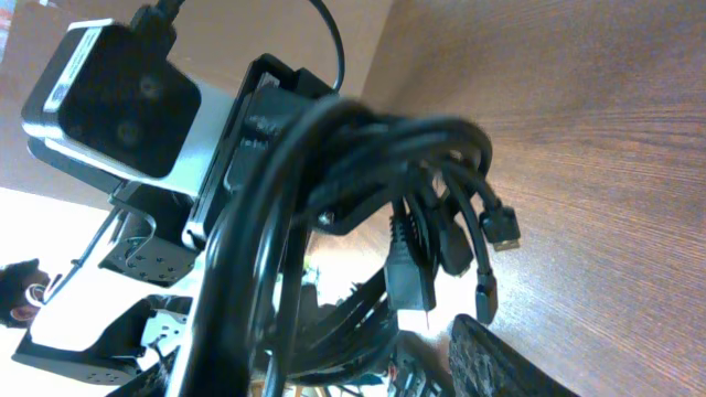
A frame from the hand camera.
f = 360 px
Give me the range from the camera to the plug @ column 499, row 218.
I'd estimate 15.6 centimetres.

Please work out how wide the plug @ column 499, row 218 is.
About 1.4 centimetres, judging by the image.

